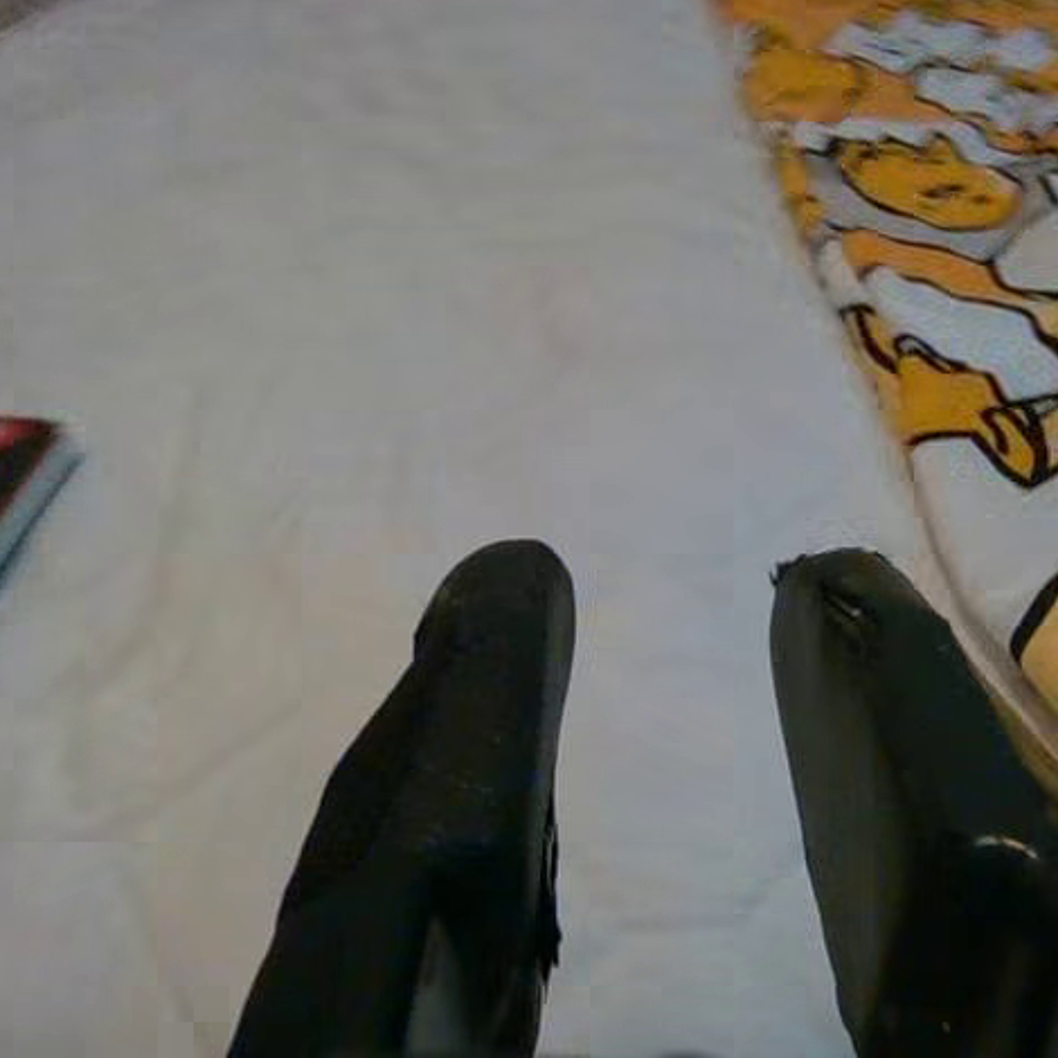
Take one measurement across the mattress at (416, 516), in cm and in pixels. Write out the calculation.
Actual size ~ 34.2 cm
Edges: (46, 516), (915, 516)
Size in pixels = 915 - 46 = 869 px
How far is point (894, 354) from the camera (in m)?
0.425
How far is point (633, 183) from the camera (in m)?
0.587
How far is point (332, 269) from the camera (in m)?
0.509
